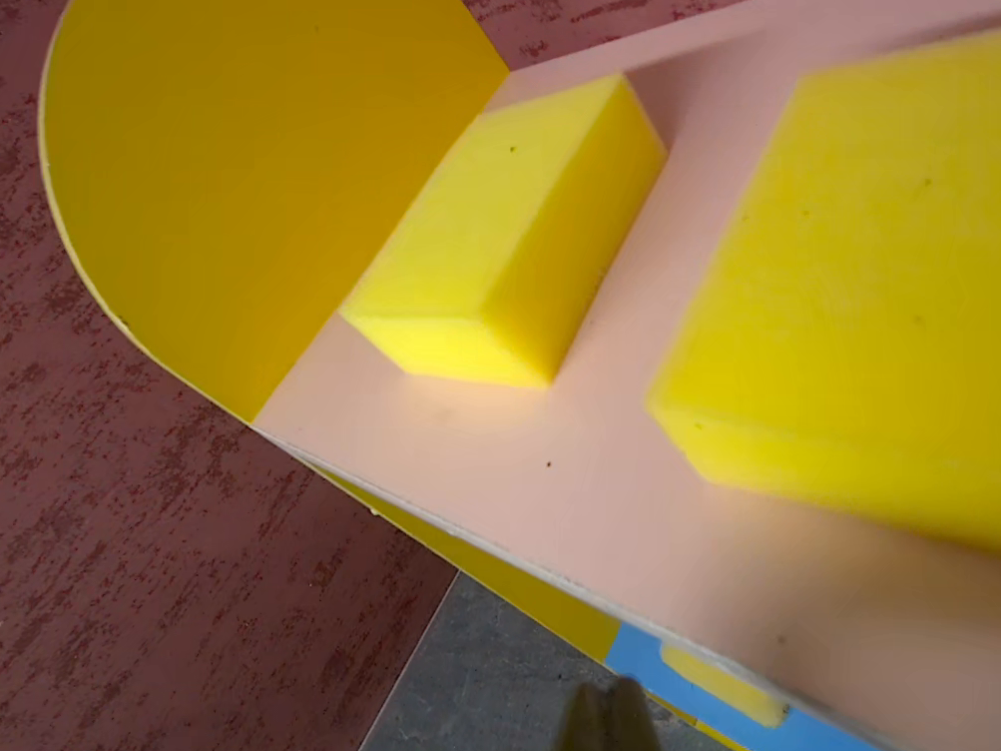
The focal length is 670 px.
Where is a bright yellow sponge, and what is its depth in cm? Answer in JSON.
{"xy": [921, 365], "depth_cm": 9.6}
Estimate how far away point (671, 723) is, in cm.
52.5
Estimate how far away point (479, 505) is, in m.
0.17
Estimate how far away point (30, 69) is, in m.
0.51
